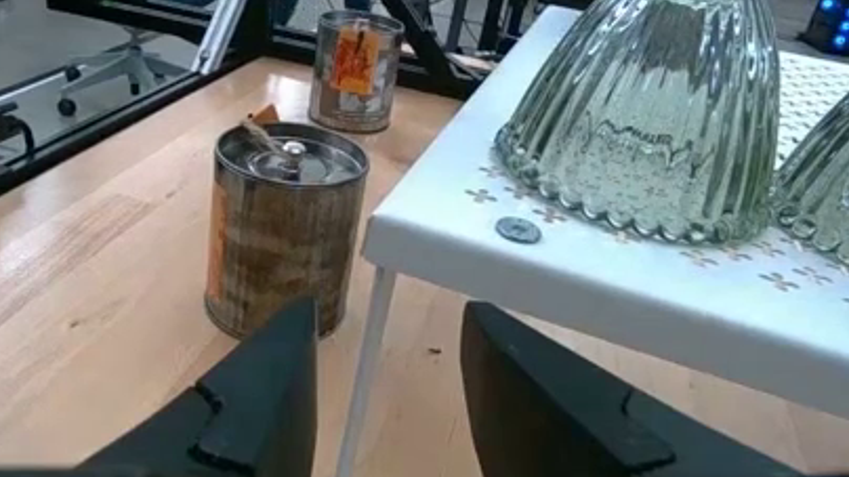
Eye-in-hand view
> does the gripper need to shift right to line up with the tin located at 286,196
No.
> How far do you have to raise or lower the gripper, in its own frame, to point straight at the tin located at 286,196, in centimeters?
Down by 4.1 cm.
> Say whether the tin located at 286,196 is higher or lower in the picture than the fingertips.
Higher.
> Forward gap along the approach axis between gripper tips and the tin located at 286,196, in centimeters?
19.1 cm.
